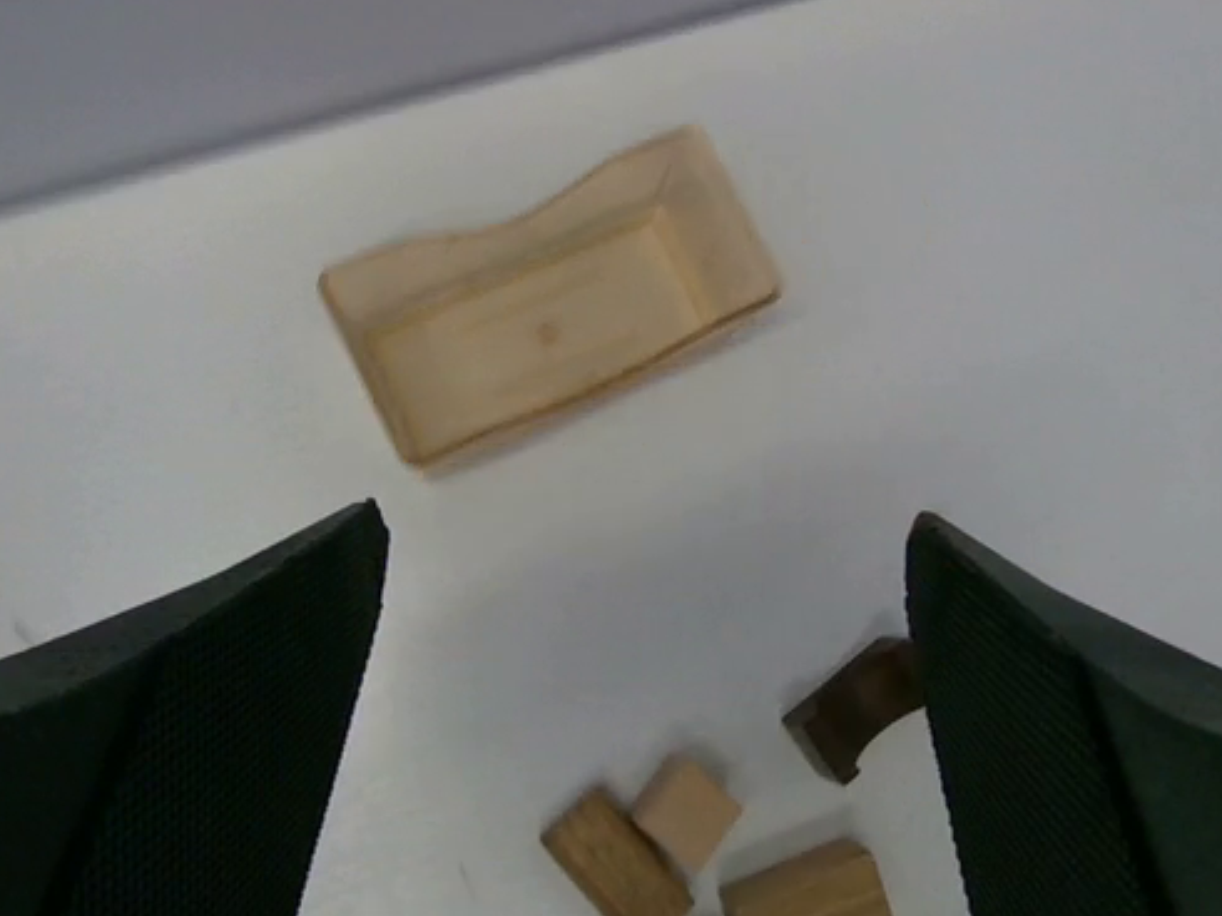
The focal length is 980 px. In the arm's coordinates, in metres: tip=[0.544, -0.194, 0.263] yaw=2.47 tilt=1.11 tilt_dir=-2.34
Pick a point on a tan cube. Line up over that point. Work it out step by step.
Tan cube: at (685, 812)
Spot straight below the gripper: (539, 587)
Gap right in the image ≈ 0.057 m
Gap up in the image ≈ -0.085 m
Image right, in the arm's axes = (cos(yaw), sin(yaw)) = (cos(2.47), sin(2.47)) = (-0.783, 0.622)
Image up, in the arm's axes = (-sin(yaw), cos(yaw)) = (-0.622, -0.783)
Move = gap right · image right + gap up · image up = 0.057 · (-0.783, 0.622) + (-0.085) · (-0.622, -0.783) = (0.008, 0.102) m
New position = tip + move = (0.544, -0.194) + (0.008, 0.102) = (0.552, -0.092) m
Length of the move = √(0.008² + 0.102²) = 0.102 m
Already lined up (within 0.02 m)? 0.102 ≥ 0.02, so no
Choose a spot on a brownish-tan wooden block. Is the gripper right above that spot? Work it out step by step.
Brownish-tan wooden block: at (608, 857)
Spot straight below the gripper: (539, 587)
Gap right in the image ≈ 0.030 m
Gap up in the image ≈ -0.102 m
Image right, in the arm's axes = (cos(yaw), sin(yaw)) = (cos(2.47), sin(2.47)) = (-0.783, 0.622)
Image up, in the arm's axes = (-sin(yaw), cos(yaw)) = (-0.622, -0.783)
Move = gap right · image right + gap up · image up = 0.030 · (-0.783, 0.622) + (-0.102) · (-0.622, -0.783) = (0.040, 0.099) m
New position = tip + move = (0.544, -0.194) + (0.040, 0.099) = (0.584, -0.095) m
Length of the move = √(0.040² + 0.099²) = 0.107 m
Lined up (within 0.02 m)? 0.107 ≥ 0.02, so no
